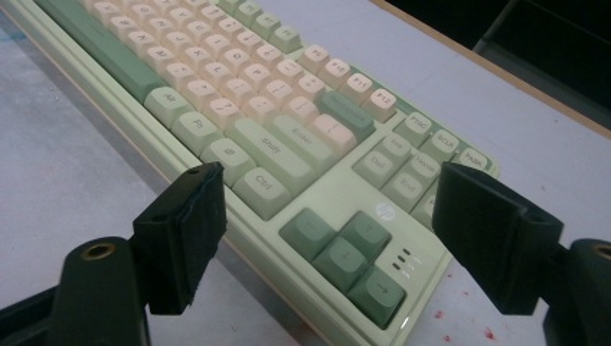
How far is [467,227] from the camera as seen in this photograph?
0.08 meters

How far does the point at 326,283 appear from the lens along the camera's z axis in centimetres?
12.6

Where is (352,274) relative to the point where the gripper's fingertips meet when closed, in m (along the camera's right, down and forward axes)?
(0.010, 0.035, 0.014)

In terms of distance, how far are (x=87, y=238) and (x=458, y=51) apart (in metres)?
0.44

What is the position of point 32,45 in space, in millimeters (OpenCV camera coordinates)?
(-177, -83, 202)

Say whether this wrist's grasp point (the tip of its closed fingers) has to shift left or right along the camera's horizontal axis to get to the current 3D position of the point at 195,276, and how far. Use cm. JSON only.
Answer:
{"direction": "left", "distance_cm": 3.5}

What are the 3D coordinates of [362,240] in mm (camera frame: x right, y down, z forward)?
(25, 29, 137)

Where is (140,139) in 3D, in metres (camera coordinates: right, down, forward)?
(-0.083, -0.017, 0.159)

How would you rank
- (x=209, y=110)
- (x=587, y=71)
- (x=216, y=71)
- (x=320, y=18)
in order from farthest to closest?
(x=587, y=71) > (x=320, y=18) > (x=216, y=71) > (x=209, y=110)

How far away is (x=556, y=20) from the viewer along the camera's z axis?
4.109ft

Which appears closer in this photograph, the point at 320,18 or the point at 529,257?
the point at 529,257

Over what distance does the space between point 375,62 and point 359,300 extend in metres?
0.26

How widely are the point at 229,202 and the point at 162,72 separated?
93 mm

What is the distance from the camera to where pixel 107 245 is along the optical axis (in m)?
0.07

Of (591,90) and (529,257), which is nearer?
(529,257)

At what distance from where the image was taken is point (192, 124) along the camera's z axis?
0.15m

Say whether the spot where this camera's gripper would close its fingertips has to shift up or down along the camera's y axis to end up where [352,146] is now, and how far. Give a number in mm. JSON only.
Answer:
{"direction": "up", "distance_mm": 21}

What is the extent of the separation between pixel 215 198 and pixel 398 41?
0.34m

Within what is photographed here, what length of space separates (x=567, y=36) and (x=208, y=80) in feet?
5.34

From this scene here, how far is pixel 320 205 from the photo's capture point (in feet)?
0.49

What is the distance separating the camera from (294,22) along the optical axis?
1.069ft

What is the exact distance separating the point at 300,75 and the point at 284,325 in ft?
0.47

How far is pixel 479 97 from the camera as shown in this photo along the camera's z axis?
325 mm

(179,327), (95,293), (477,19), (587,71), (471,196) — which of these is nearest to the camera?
(95,293)

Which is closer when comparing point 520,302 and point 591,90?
point 520,302

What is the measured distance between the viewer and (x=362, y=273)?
0.433ft

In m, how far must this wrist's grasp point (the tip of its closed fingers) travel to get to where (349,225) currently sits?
0.04
